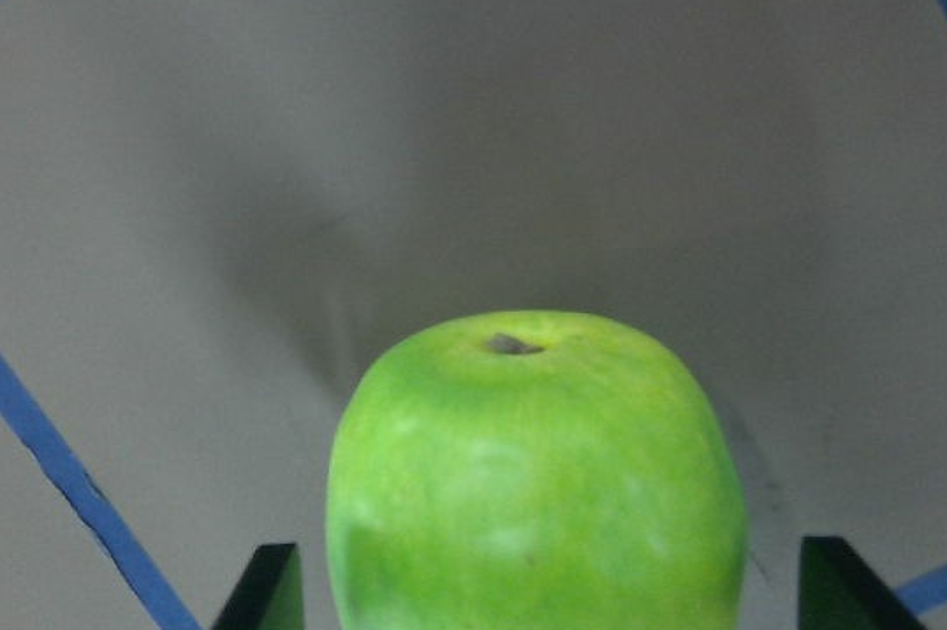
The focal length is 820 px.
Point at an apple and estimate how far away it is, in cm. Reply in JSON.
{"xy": [537, 518], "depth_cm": 13.7}
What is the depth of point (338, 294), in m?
0.18
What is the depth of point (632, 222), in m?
0.17
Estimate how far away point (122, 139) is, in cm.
17.4
